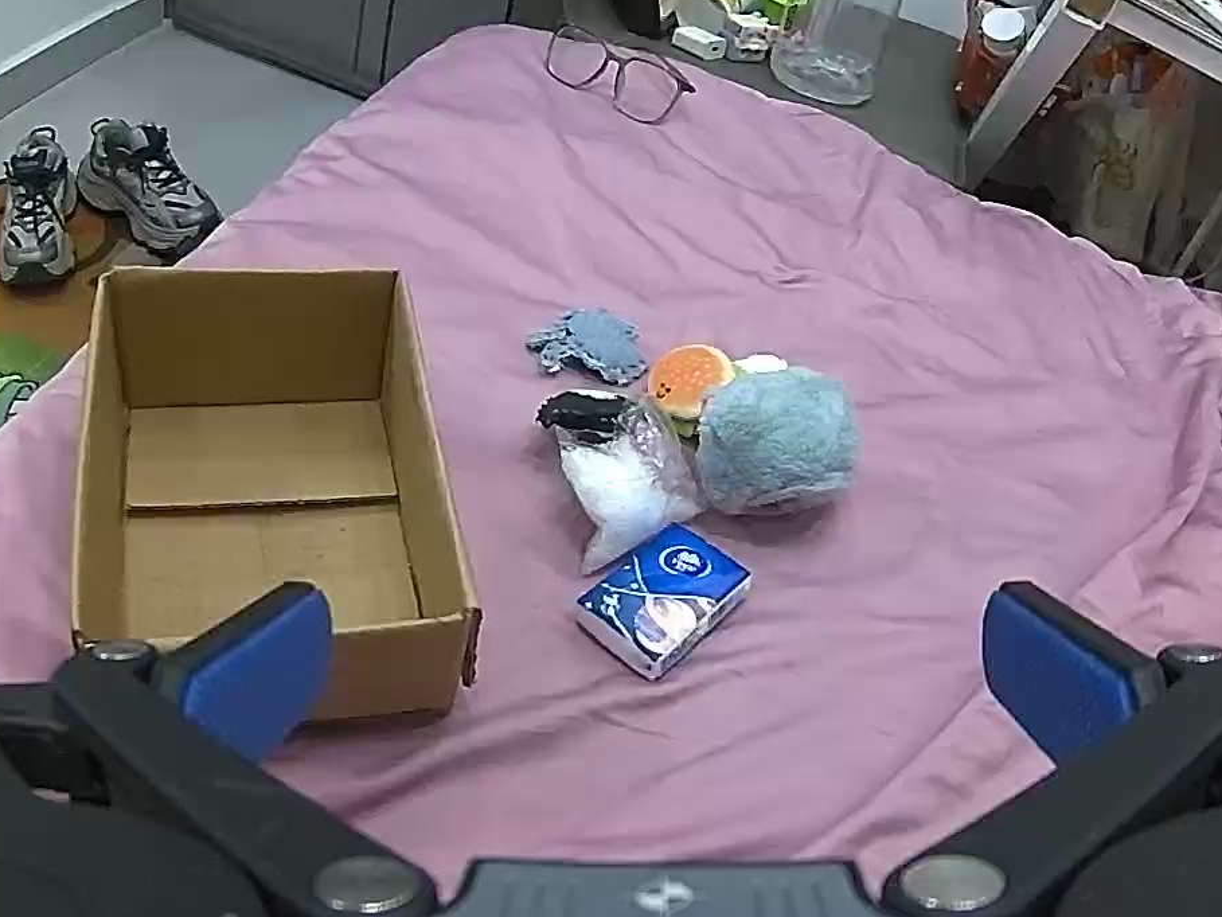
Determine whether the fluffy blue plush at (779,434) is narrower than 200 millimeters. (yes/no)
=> Yes
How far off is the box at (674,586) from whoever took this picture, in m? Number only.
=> 0.45
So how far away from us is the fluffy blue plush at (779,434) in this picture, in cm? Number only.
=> 47
